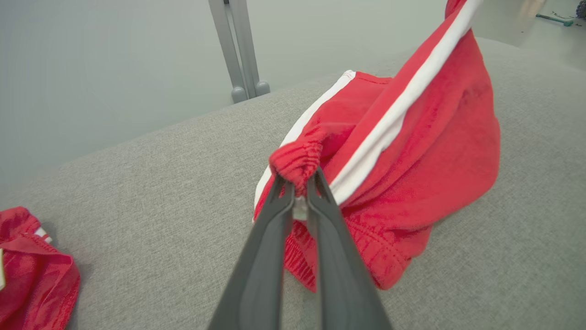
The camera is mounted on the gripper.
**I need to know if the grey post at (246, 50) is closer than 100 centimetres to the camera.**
Yep

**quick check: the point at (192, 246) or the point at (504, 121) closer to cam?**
point at (192, 246)

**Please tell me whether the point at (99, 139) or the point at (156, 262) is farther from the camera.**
point at (99, 139)

